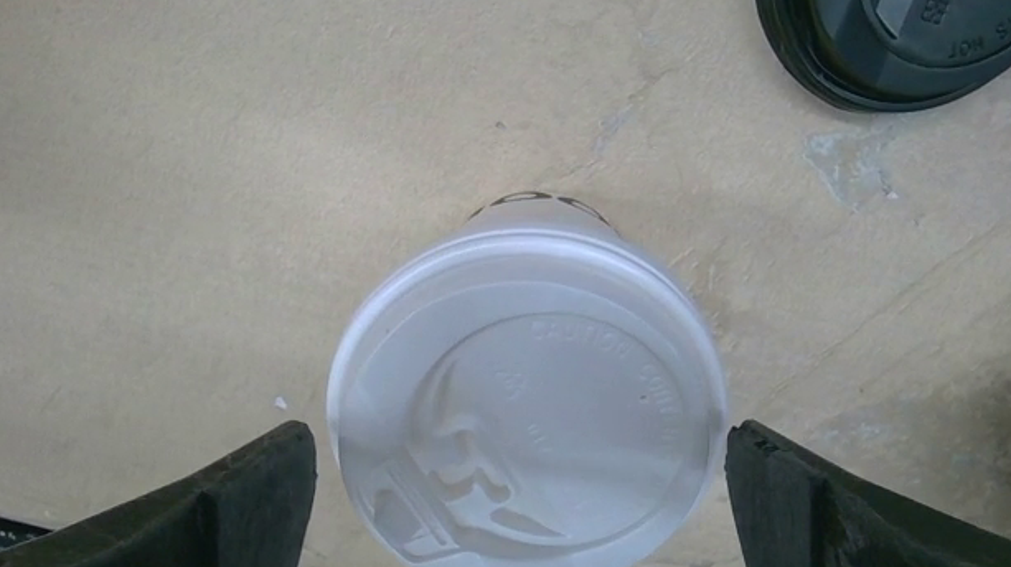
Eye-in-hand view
In the real world, how wide is the white-lidded cup? Round it.
~8 cm
I need to know which is nearer the camera, the black lid or the white-lidded cup.
the white-lidded cup
